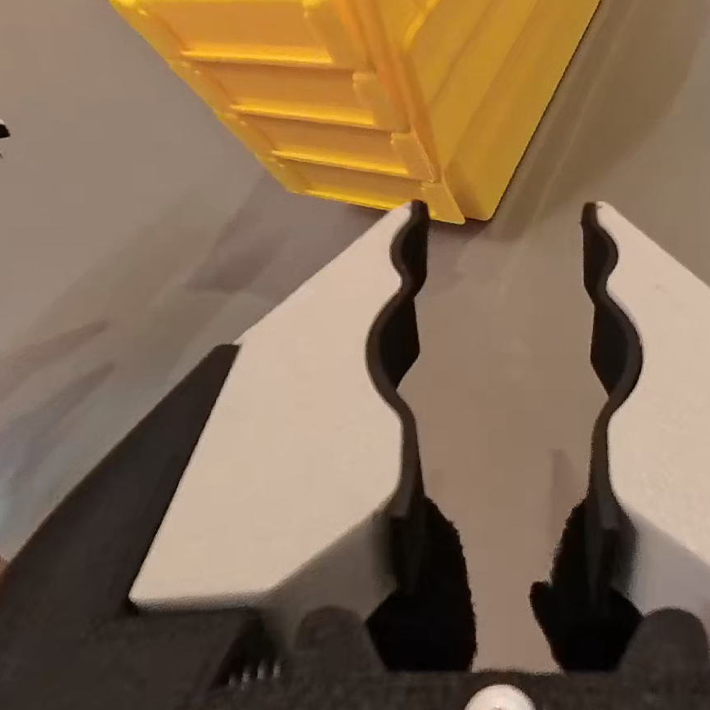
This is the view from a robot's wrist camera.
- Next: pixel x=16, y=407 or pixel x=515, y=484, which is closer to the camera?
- Pixel x=515, y=484 sits closer.
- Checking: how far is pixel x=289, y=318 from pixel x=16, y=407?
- roughly 304 millimeters
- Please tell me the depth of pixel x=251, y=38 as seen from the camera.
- Somewhere near 212 millimeters.
